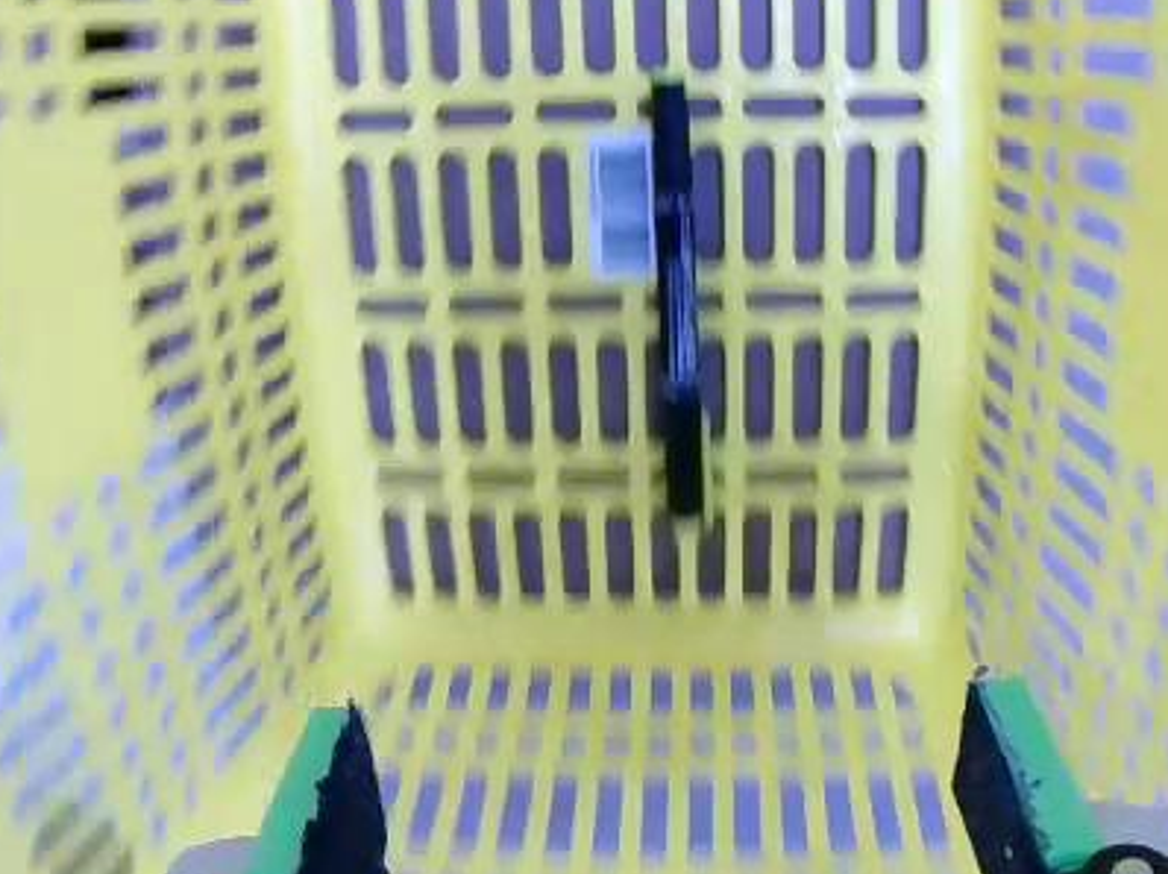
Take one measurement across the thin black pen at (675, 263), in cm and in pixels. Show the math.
Actual size ≈ 12.2 cm
Edges: (668, 80), (687, 516)
Size in the image = sqrt((687 - 668)^2 + (516 - 80)^2) = 436 px
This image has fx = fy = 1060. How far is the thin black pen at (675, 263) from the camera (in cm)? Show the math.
Distance = focal length * actual size / size in the image = 1060 * 12.2 / 436 = 29.7 cm
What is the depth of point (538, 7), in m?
0.268
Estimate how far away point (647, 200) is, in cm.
28.1
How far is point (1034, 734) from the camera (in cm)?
12.5
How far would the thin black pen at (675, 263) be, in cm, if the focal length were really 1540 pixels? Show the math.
Distance = focal length * actual size / size in the image = 1540 * 12.2 / 436 = 43.1 cm
